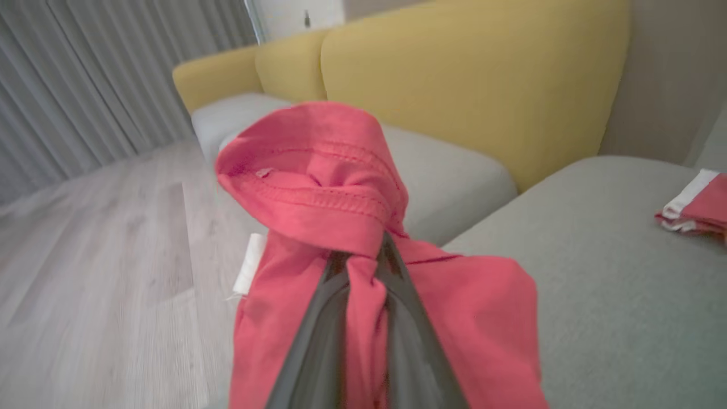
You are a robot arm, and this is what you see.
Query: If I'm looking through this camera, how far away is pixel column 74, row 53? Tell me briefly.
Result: Somewhere near 84.8 inches.
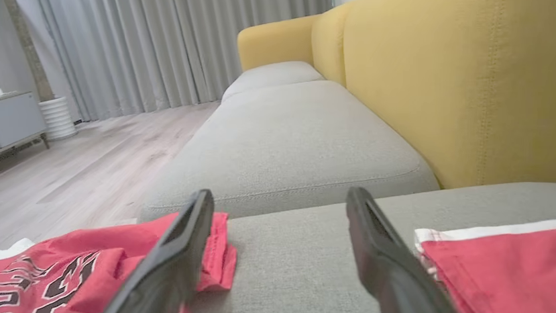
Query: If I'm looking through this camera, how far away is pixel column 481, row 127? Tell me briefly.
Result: Somewhere near 20.0 inches.
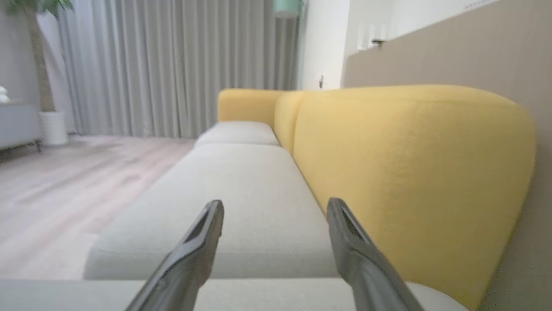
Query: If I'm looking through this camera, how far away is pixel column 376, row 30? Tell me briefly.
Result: Somewhere near 63.6 inches.
